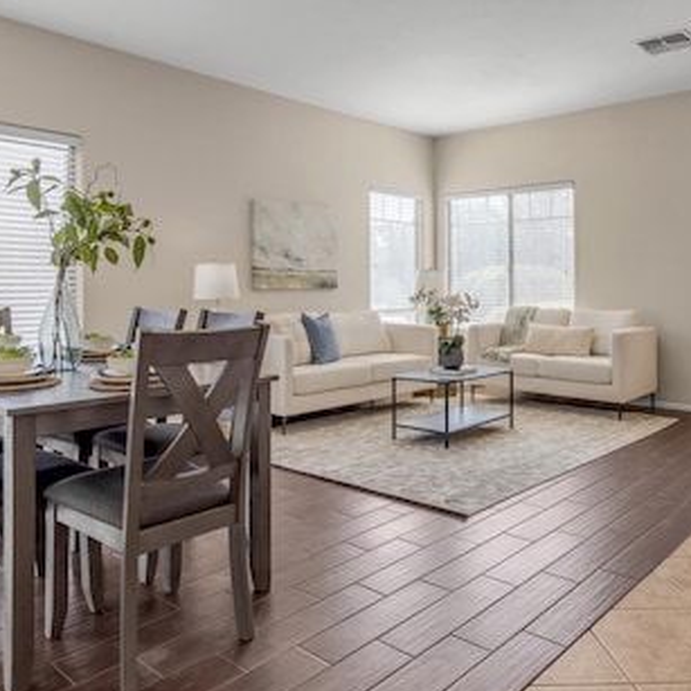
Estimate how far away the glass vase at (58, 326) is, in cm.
262.1
